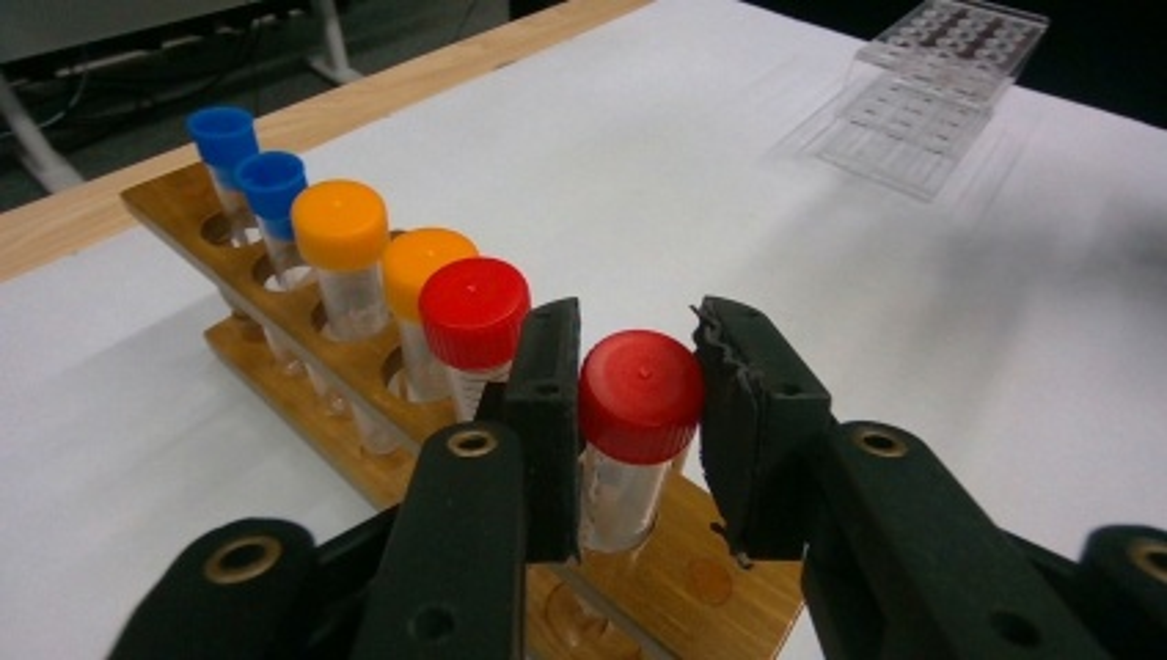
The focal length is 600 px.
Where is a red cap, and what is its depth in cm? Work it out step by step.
Position in the image: (642, 386)
Edges: (641, 331), (641, 463)
Size in the image = 463 − 331 = 132 px
Actual size ≈ 2.0 cm
Distance = focal length × actual size / size in the image = 600 × 2.0 / 132 = 9.1 cm
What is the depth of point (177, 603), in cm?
5.2
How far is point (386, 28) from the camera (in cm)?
206.7
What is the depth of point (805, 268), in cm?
32.9
